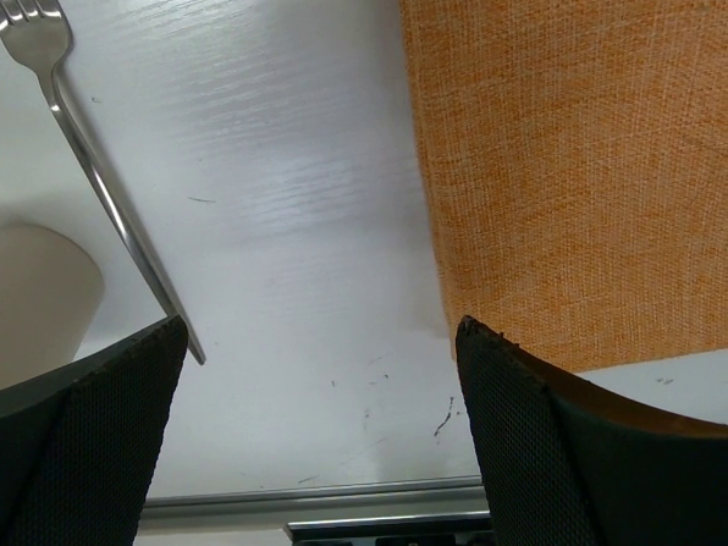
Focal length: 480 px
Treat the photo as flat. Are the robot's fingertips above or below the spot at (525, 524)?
Above
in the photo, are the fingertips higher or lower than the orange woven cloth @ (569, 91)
Lower
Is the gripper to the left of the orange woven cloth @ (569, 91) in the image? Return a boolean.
True
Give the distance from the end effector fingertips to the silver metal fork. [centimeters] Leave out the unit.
15.3
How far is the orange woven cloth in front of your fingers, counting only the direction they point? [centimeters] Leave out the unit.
7.0
